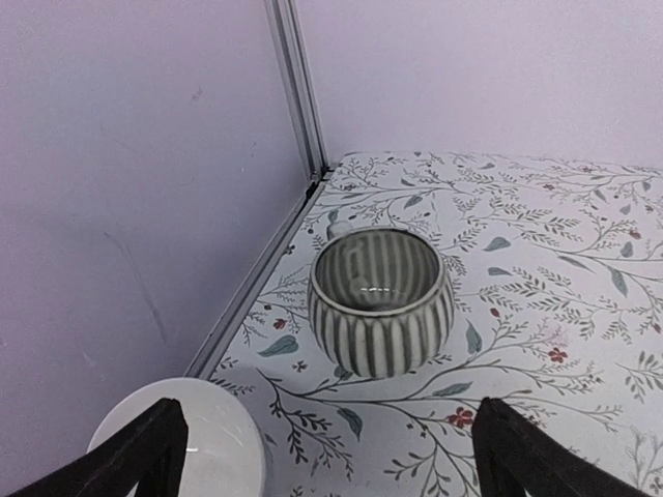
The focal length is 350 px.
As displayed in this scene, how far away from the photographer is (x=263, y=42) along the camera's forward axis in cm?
40.4

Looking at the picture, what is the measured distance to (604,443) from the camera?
0.156 metres

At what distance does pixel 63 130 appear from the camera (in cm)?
18.9

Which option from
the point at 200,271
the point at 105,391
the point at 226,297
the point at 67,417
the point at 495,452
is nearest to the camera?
the point at 495,452

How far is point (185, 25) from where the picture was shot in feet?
0.913

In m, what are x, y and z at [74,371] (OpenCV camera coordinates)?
(-0.190, 0.095, 0.205)

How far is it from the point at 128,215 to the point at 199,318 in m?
0.136

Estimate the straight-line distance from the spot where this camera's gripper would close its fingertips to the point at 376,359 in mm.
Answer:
113

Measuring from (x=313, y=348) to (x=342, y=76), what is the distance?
0.380m

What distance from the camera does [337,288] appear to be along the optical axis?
0.840 feet

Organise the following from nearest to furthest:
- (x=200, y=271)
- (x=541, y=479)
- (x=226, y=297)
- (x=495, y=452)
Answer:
(x=541, y=479) → (x=495, y=452) → (x=200, y=271) → (x=226, y=297)

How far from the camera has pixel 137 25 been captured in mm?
228

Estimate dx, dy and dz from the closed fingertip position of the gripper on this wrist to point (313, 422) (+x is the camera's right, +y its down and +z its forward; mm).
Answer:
(-11, 70, 127)

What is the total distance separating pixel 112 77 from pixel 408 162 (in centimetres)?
38.8

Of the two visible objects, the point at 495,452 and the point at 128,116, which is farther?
the point at 128,116

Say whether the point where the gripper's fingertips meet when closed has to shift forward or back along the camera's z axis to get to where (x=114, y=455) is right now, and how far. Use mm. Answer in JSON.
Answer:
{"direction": "back", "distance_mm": 34}

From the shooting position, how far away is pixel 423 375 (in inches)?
9.21

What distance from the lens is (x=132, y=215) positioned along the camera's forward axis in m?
0.258

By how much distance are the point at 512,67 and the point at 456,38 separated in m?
0.083

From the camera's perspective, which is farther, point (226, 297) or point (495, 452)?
point (226, 297)

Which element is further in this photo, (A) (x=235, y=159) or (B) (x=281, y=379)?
(A) (x=235, y=159)

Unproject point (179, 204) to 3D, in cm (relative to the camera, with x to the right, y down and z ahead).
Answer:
(-13.9, -3.7, 31.0)

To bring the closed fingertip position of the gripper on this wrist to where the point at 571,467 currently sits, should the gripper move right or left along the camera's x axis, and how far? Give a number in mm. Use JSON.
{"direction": "right", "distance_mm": 51}

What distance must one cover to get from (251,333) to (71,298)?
152 mm

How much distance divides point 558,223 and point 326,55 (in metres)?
0.373

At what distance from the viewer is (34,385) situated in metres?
0.172

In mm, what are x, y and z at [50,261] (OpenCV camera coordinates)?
(-190, 12, 190)
